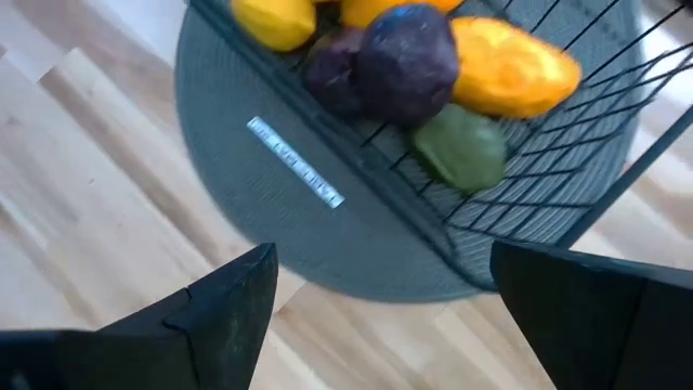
**Question:** After turning the picture upside down, would the dark purple plum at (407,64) end up nearer the top edge than the dull green fruit at (460,140)?
**Answer:** No

**Question:** Which has less clearance from the photo's top edge, the dark purple plum or the dull green fruit at (460,140)?
**Answer:** The dark purple plum

**Question:** With sorted(objs, key=lambda o: -o.x), would the dull green fruit at (460,140) appear before or after a detection at the image's centre column?
**Answer:** Before

